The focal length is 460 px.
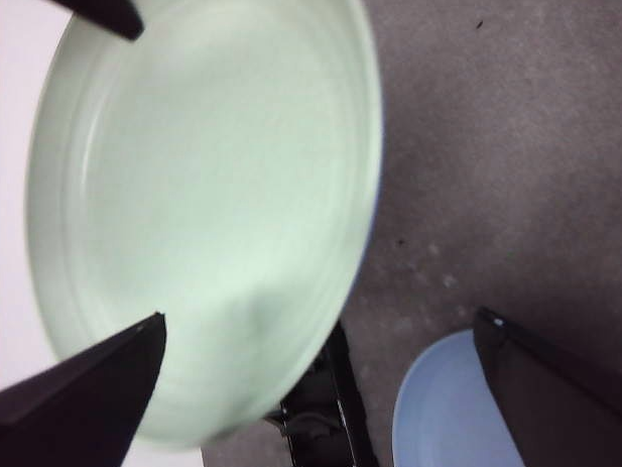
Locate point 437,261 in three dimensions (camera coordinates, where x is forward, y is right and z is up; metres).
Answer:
(0.340, 0.094, -0.021)

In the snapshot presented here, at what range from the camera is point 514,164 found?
288 millimetres

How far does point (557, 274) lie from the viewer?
268mm

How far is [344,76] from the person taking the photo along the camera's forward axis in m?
0.153

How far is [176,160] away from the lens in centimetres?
20.6

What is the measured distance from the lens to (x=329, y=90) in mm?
159

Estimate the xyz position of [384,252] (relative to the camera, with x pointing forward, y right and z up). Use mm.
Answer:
(384, 62, -16)

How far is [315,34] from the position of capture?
16.0cm

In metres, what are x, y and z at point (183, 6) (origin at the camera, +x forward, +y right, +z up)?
(0.191, -0.052, 0.094)

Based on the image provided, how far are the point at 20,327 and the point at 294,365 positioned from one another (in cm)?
63.3

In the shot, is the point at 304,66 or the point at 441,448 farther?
the point at 441,448

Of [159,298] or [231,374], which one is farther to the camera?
[159,298]

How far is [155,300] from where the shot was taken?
20.1cm

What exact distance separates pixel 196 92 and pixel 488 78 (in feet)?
0.659

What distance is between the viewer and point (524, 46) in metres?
0.282

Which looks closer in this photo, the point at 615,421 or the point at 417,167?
the point at 615,421

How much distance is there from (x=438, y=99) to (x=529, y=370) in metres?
0.269

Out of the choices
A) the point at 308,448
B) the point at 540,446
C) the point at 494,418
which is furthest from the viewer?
the point at 308,448

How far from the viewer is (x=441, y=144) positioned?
33.4cm

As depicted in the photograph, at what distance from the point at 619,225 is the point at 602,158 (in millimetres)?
37

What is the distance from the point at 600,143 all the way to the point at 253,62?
7.64 inches

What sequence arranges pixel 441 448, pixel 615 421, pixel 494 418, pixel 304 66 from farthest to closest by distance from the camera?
pixel 441 448 → pixel 494 418 → pixel 304 66 → pixel 615 421

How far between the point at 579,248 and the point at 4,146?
0.775m
